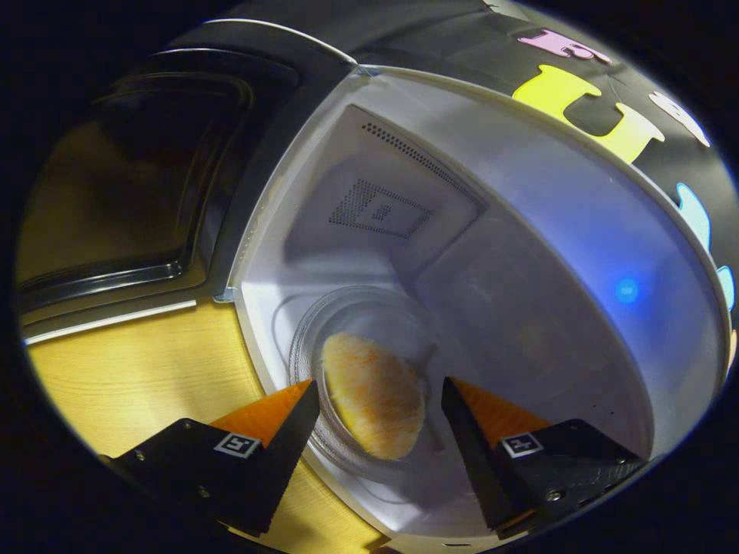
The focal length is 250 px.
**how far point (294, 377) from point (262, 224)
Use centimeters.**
12.8

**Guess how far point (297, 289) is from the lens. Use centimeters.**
21.9

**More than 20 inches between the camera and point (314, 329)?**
no

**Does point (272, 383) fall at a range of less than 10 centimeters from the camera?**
no

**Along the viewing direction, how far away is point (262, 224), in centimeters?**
16.0

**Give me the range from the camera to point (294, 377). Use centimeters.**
16.4

